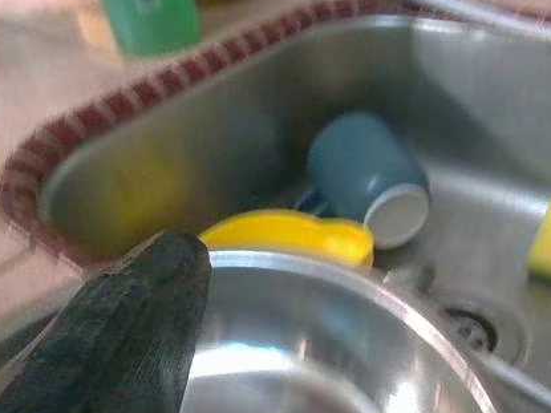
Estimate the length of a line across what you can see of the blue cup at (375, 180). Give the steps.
Actual span ≈ 11.0 cm
Opposite edges: (314, 143), (428, 213)
Span in pixels = sqrt((428 - 314)^2 + (213 - 143)^2) = 134 px
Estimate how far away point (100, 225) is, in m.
0.31
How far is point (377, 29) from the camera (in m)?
0.44
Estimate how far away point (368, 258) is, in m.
0.35
